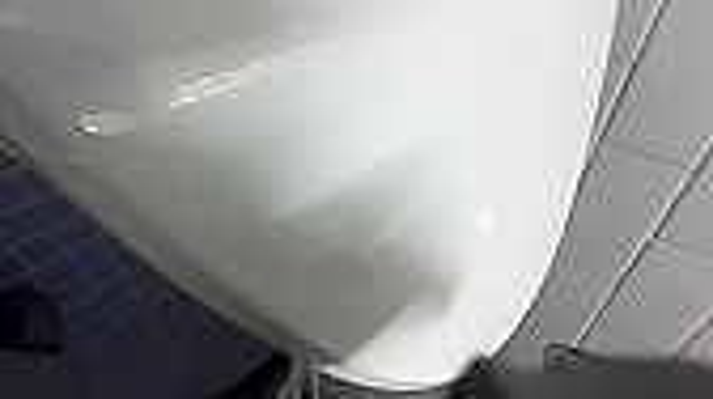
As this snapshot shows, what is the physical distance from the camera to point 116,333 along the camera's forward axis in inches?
28.08

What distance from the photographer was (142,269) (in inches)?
27.49

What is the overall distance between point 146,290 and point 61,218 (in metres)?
0.22

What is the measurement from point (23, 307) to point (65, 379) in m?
0.13

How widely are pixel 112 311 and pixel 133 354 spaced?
0.427ft

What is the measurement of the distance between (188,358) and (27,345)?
1.525 feet

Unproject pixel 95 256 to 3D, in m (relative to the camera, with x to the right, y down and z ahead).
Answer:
(-0.421, 0.078, 0.624)

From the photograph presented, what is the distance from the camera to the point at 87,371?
695mm

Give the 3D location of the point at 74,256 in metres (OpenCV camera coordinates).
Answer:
(-0.437, 0.075, 0.597)

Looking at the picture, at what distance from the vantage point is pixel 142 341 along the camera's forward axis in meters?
0.77

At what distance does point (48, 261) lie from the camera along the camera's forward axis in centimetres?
57.0

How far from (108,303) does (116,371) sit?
0.17m

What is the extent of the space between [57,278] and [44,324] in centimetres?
9.4

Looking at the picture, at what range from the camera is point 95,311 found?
0.66m

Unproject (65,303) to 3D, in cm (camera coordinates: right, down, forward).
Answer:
(-46.5, 15.3, 61.5)

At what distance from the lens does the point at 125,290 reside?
69.3 cm

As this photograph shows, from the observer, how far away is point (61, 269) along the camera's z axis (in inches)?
23.19

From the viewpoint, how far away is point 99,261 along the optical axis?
632 mm

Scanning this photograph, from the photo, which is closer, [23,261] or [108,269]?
[23,261]
